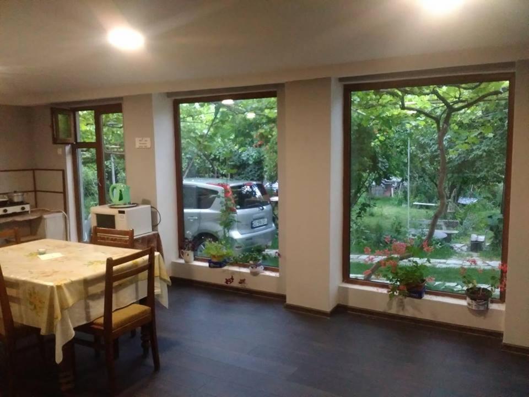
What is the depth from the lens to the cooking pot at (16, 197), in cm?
535.9
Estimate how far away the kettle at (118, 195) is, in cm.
485.2
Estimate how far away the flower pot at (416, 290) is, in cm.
377.3
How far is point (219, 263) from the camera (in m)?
4.820
